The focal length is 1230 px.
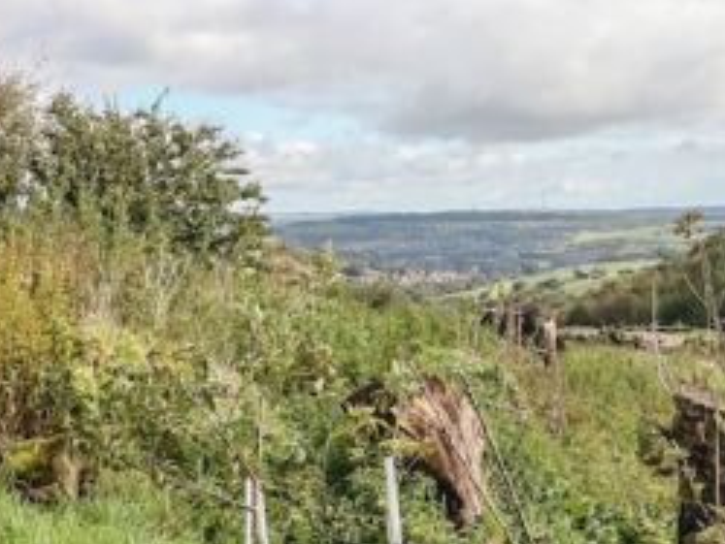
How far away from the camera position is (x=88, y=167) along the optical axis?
18642 millimetres

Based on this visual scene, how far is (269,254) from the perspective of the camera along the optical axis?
52.7ft

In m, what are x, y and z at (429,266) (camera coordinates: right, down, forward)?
(0.48, -0.04, 8.76)

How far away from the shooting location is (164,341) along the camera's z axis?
9875mm

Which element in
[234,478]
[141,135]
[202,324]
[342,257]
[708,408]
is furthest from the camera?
[141,135]

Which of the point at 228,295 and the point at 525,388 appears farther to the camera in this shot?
the point at 525,388

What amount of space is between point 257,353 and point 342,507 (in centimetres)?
148

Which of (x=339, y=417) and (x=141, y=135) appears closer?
(x=339, y=417)

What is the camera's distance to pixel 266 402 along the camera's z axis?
8829 mm

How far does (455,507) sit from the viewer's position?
9.45 meters

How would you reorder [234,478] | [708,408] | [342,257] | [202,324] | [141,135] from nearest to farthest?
1. [708,408]
2. [234,478]
3. [202,324]
4. [342,257]
5. [141,135]

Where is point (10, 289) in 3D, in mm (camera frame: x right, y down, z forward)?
(-2568, 115, 9714)

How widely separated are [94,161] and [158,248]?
5.95m

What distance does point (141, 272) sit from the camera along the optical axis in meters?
12.3

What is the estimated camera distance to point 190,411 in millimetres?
8527

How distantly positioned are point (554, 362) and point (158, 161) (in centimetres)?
755

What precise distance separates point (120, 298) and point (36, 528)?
478 centimetres

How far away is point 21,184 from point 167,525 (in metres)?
12.4

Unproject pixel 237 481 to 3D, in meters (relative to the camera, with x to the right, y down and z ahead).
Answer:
(-0.78, 1.35, 8.30)

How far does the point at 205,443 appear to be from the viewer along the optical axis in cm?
845

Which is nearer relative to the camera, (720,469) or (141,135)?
(720,469)

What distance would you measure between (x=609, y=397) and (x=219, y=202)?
678 centimetres

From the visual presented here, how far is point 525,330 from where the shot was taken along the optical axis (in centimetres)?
1614
